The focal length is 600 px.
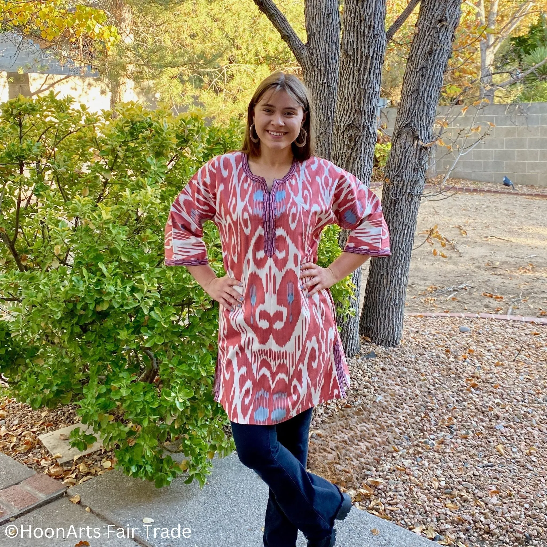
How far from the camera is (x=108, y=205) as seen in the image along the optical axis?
3.14 metres

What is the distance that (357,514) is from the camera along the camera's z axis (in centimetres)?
276

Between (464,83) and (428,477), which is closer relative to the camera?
(428,477)

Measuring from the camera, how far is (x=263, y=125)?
6.77 feet

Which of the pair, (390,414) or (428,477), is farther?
(390,414)

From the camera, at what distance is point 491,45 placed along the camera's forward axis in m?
12.7

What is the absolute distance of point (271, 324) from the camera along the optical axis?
6.68ft

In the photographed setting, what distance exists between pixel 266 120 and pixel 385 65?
15086 millimetres

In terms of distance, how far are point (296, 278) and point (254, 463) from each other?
643mm

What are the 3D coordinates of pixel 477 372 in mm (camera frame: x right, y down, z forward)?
(1516, 732, 4465)

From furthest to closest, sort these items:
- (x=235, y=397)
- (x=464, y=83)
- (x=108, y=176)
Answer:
(x=464, y=83), (x=108, y=176), (x=235, y=397)

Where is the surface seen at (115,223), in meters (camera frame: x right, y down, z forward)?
(-0.76, -0.24, 2.89)

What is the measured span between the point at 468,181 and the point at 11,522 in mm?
14732

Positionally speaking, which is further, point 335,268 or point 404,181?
point 404,181

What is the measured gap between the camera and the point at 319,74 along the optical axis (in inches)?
179

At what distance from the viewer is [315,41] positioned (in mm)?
4496

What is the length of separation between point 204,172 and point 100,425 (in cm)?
135

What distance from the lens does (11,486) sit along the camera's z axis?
2934mm

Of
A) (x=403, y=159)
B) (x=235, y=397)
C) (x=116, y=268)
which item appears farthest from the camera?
(x=403, y=159)

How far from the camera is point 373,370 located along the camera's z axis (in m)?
4.36

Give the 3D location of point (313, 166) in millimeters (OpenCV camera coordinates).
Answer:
(140, -379, 2129)

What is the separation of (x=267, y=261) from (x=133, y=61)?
11.7m

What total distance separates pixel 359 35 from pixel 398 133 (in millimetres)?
860
